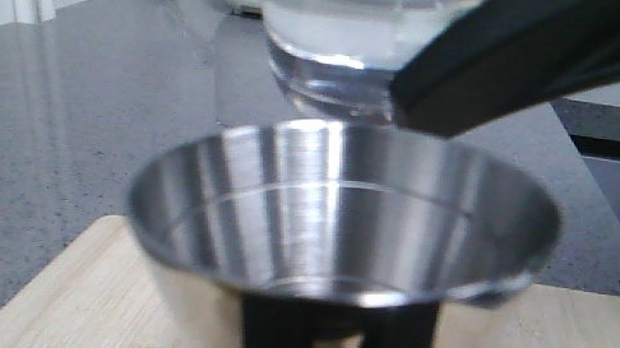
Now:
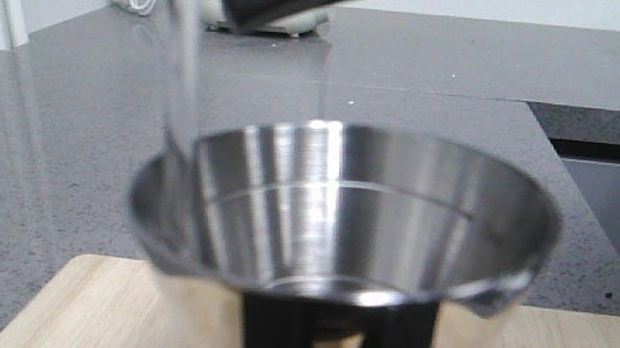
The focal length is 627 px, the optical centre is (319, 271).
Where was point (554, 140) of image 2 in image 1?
[572, 135]
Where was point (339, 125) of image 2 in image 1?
moved
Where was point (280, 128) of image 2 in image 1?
moved
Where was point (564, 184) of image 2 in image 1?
[581, 175]
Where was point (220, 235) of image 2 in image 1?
moved
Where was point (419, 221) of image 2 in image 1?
moved
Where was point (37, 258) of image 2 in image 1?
[63, 218]
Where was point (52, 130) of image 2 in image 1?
[78, 101]
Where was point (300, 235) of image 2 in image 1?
moved
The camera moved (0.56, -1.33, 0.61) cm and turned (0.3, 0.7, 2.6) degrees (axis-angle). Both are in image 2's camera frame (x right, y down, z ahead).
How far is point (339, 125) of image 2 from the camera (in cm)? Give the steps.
Match in image 1: it moved, so can't triangulate
Estimated depth ≈ 14.6 cm
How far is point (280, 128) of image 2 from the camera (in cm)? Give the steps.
Match in image 1: it moved, so can't triangulate
Estimated depth ≈ 14.3 cm
